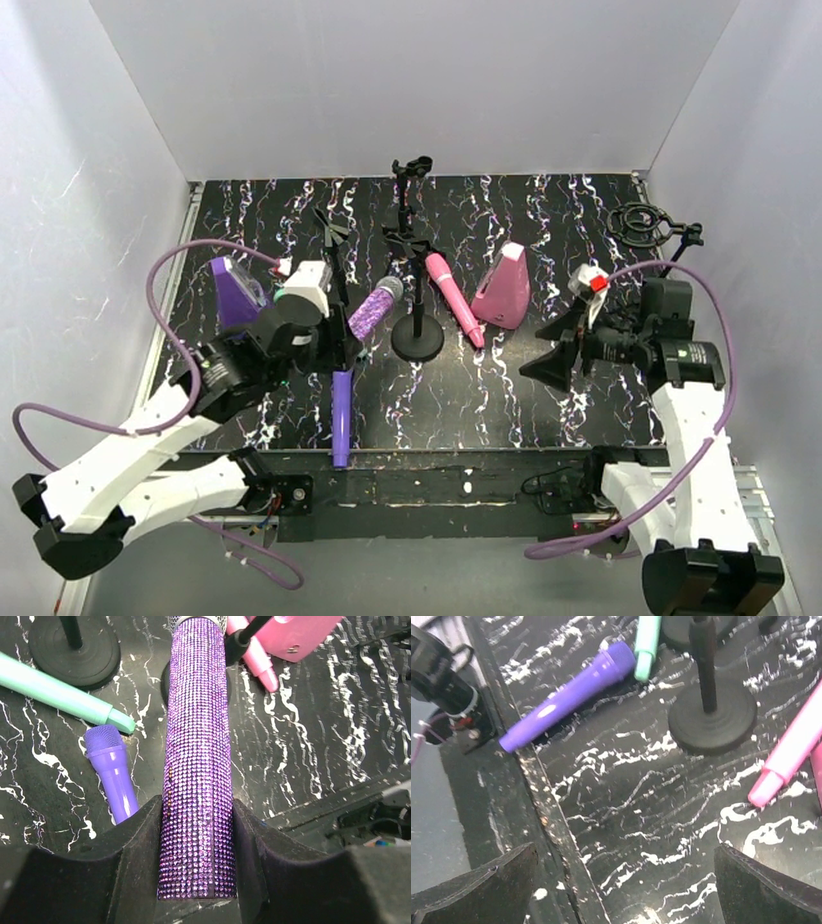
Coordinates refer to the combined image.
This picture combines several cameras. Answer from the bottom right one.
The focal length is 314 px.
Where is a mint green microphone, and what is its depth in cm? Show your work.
Pixel: (647, 644)
Opposite edges: (634, 646), (657, 650)
Size in pixels = sqrt((657 - 634)^2 + (650 - 646)^2) = 23 px
Real size: about 3.3 cm
Depth = focal length * real size / size in pixels = 314 * 3.3 / 23 = 45.1 cm
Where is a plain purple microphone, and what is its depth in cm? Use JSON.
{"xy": [568, 696], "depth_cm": 44.7}
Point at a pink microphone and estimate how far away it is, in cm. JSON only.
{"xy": [817, 712], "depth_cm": 32.7}
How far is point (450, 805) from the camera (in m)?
0.491
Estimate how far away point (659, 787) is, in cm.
39.0
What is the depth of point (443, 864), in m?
0.455
